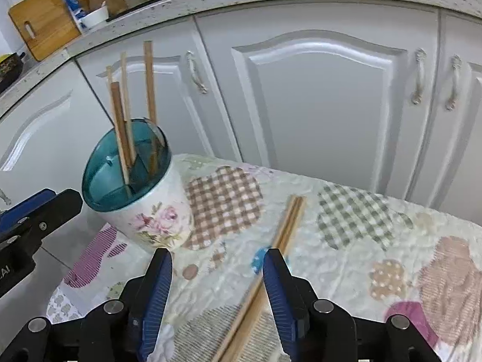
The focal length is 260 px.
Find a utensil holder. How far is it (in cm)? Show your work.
Position in the image: (150, 211)
Edges: (92, 208), (179, 174)
Apparent size = sqrt((179 - 92)^2 + (208 - 174)^2) = 93 px
Real size ≈ 10.5 cm
Depth = focal length * real size / apparent size = 260 * 10.5 / 93 = 29.4 cm
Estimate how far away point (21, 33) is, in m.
0.658
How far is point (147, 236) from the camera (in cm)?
30.4
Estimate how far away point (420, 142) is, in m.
0.402
